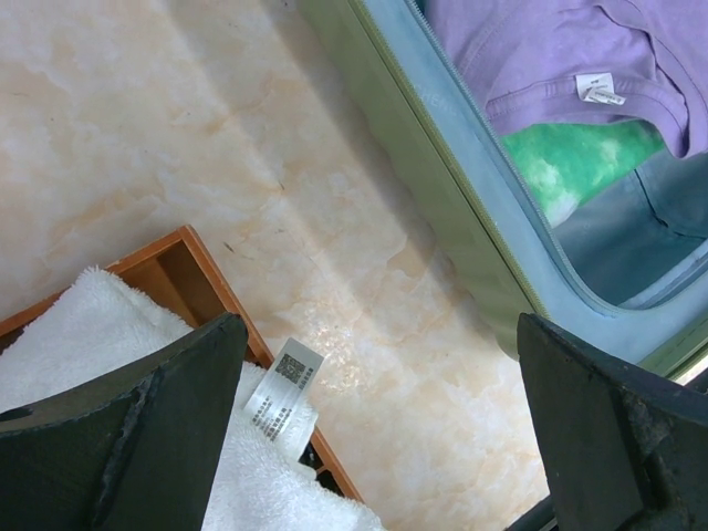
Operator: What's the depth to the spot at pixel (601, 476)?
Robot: 9.2cm
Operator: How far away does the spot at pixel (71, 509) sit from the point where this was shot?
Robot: 6.9cm
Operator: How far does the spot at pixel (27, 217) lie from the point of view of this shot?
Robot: 30.3cm
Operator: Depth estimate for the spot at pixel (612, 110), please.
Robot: 32.5cm
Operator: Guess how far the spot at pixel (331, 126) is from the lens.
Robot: 34.5cm
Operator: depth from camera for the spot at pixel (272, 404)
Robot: 26.3cm
